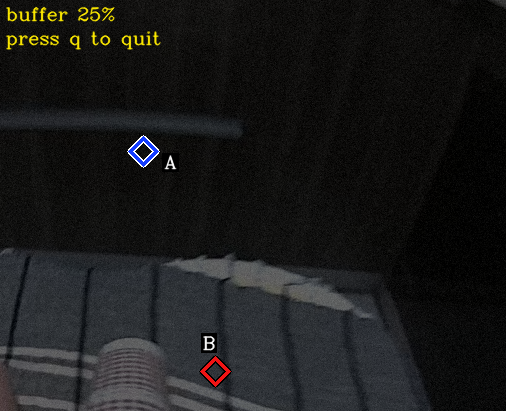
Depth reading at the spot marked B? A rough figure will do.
15 inches

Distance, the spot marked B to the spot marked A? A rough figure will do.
23 inches

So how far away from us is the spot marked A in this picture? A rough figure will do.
35 inches

